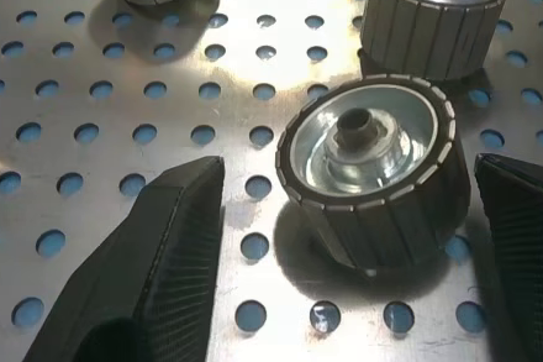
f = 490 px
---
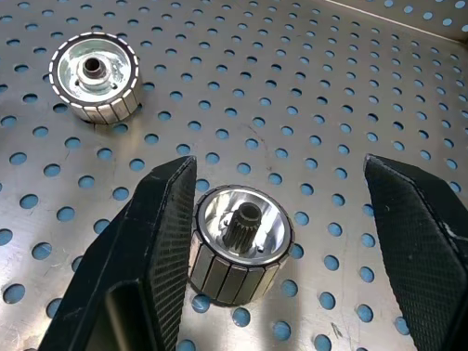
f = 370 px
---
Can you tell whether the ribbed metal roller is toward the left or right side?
left
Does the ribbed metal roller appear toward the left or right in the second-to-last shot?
right
